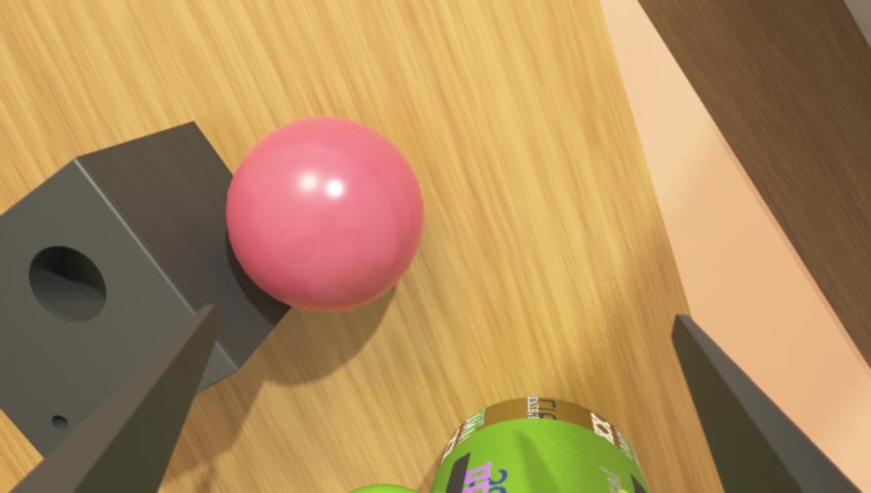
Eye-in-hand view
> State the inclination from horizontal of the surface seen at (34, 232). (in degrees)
0
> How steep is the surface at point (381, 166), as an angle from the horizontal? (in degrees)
65
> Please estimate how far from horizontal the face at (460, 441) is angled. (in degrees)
85
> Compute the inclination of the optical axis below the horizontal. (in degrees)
69
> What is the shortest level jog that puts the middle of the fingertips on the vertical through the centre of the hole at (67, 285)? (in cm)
11
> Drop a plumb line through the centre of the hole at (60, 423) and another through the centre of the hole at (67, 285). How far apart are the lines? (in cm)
5
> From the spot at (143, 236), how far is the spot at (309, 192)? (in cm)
5
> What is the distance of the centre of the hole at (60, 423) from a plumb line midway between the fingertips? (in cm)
13
